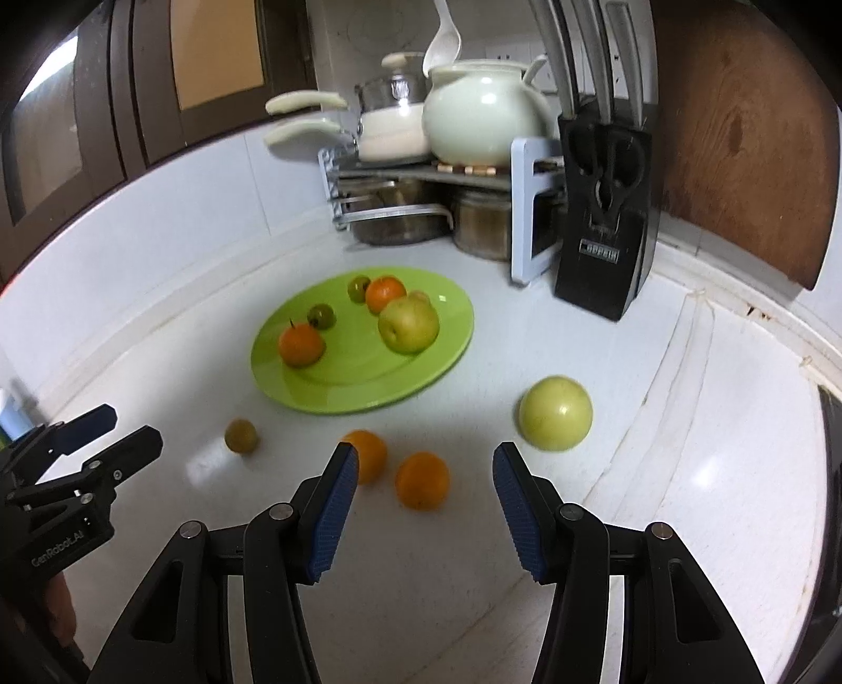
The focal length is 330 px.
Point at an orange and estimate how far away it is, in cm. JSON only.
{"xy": [422, 481], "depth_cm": 17.2}
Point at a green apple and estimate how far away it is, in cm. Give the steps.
Position in the image: (408, 324)
Endpoints: (382, 338), (435, 311)
Apparent span = sqrt((435 - 382)**2 + (338 - 311)**2) = 59 px
Physical span ~ 5.0 cm
Distance from the camera = focal length * physical span / apparent span = 330 * 5.0 / 59 = 28.0 cm
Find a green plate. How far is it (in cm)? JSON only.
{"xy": [358, 373], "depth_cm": 27.3}
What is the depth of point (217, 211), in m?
0.417
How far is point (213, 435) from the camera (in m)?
0.239
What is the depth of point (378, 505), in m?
0.188
